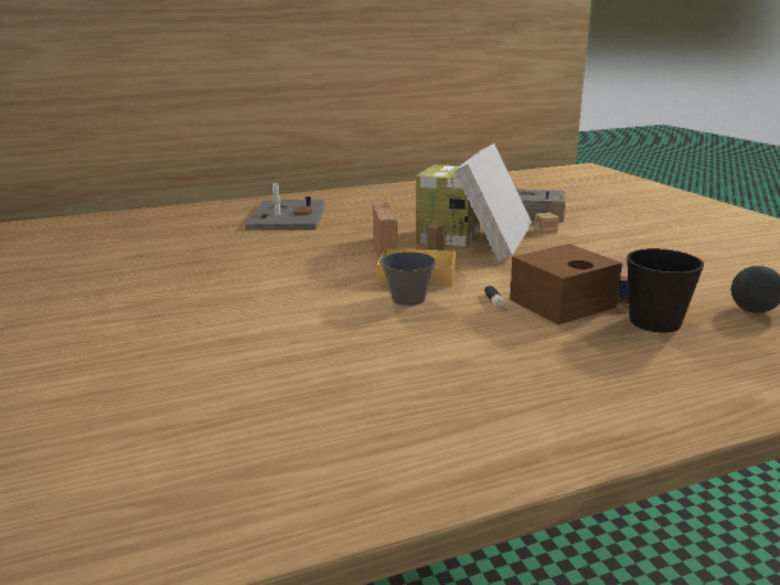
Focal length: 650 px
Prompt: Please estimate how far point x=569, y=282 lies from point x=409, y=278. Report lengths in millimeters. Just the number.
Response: 188

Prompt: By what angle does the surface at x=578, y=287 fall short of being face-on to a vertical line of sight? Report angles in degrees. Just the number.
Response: 90

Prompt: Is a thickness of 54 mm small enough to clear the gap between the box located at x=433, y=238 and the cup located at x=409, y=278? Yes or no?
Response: Yes

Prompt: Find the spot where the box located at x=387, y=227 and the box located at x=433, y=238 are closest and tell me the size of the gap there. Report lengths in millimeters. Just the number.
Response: 46

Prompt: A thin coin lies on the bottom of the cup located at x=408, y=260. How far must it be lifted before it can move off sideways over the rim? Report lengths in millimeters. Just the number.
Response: 50

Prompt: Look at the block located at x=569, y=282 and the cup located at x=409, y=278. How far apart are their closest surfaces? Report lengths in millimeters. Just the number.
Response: 94

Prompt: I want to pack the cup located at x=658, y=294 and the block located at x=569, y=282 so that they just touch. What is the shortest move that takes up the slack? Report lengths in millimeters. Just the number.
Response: 16

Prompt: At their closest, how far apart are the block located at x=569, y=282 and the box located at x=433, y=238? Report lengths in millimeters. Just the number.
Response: 171

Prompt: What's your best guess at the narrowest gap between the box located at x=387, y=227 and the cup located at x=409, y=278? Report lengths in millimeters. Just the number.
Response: 96

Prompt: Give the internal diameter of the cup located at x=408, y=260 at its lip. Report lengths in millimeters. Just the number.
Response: 66

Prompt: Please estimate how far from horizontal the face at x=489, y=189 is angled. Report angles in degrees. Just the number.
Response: 62

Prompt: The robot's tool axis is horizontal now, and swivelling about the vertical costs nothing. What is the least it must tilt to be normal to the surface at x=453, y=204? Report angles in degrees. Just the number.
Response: 0

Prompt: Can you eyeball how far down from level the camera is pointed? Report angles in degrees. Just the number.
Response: 23

